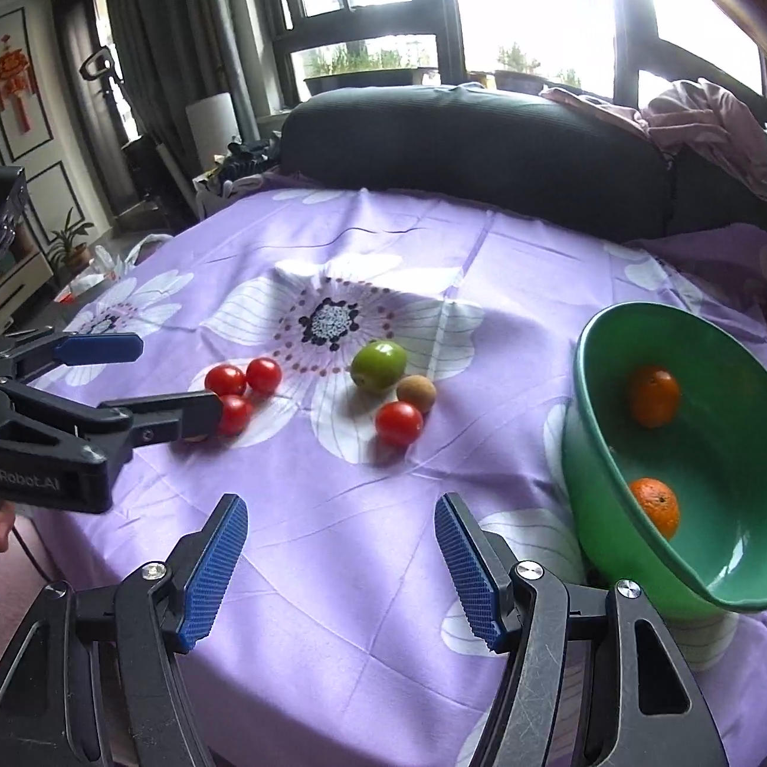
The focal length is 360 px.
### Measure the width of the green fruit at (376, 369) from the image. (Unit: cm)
Approximately 3.5 centimeters.

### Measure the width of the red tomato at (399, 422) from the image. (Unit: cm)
Approximately 2.8 centimeters.

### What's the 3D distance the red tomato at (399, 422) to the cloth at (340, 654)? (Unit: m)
I'd say 0.130 meters.

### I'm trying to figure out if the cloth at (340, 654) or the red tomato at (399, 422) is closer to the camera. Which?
Pretty sure it's the cloth.

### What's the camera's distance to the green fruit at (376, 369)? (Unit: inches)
I'd say 9.2 inches.

